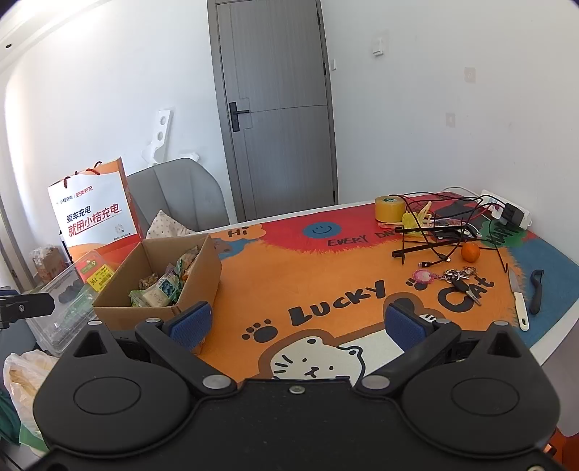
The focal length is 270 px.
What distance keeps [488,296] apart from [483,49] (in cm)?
74.6

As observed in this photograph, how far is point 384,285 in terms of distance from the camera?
45.7 cm

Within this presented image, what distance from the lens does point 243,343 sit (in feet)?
1.22

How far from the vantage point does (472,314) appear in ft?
1.17

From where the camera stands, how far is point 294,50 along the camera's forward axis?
171.9 cm

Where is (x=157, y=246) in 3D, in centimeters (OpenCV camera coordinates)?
(-27.2, 1.3, 47.7)

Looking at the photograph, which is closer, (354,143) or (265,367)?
(265,367)

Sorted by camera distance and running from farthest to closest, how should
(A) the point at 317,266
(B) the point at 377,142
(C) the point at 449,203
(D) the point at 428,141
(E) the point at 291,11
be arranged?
(E) the point at 291,11, (B) the point at 377,142, (D) the point at 428,141, (C) the point at 449,203, (A) the point at 317,266

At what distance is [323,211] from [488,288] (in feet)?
1.63

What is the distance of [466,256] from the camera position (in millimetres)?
474

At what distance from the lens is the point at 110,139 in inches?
65.51

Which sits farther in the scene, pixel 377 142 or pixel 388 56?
pixel 377 142

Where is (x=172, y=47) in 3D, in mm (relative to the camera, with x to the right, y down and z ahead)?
(-944, -1445, 1493)

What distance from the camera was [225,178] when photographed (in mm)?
2060

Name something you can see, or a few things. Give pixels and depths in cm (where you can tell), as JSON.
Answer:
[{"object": "black wire stand", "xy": [427, 246]}, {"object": "snacks", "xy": [163, 288], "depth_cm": 40.6}, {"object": "grey chair", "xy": [181, 199], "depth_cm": 109.2}, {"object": "tape roll", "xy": [389, 208], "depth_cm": 65.0}, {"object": "knife", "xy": [518, 301], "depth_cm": 34.8}]

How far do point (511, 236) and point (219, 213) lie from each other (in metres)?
1.08

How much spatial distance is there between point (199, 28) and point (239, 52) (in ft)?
1.31

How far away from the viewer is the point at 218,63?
1.65 meters
